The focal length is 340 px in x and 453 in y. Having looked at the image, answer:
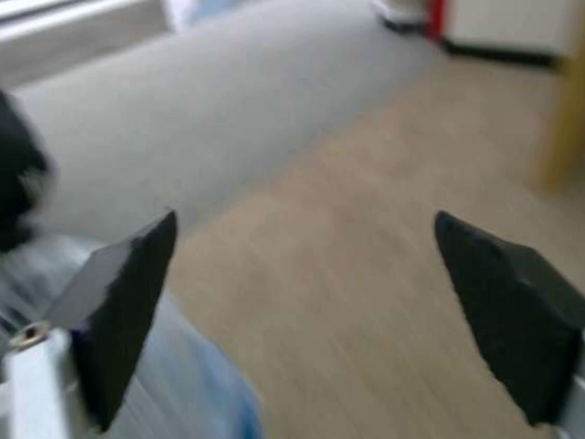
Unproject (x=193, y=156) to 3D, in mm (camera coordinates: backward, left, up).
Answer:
(-1085, 327, 155)

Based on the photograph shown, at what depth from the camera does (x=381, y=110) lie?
1096 mm

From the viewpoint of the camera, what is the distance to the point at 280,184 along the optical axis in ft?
2.92

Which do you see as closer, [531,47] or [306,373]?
[306,373]

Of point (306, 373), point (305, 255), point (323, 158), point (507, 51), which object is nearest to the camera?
point (306, 373)

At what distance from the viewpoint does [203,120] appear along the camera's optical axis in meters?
1.28

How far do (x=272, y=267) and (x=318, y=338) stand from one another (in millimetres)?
172

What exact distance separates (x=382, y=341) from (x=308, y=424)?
156 millimetres

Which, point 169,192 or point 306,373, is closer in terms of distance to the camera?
point 306,373

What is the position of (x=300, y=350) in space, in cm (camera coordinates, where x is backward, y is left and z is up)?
(-54.2, -1.3, -16.1)

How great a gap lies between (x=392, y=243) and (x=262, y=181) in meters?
0.39

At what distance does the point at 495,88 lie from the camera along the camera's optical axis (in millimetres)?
1072

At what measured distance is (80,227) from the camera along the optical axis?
0.91 metres

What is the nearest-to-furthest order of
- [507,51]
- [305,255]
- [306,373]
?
[306,373] → [305,255] → [507,51]

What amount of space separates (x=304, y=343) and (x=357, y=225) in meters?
0.26

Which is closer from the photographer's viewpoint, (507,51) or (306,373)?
(306,373)

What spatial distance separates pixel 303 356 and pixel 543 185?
1.950 ft

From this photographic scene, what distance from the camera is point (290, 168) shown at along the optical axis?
3.092 ft

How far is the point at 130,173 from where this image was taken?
1.08m

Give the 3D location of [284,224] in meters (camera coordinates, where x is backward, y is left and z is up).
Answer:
(-0.773, 0.021, -0.008)

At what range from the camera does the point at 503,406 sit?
44.1 cm

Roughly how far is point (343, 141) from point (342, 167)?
123 mm

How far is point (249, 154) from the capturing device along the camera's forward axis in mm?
1037
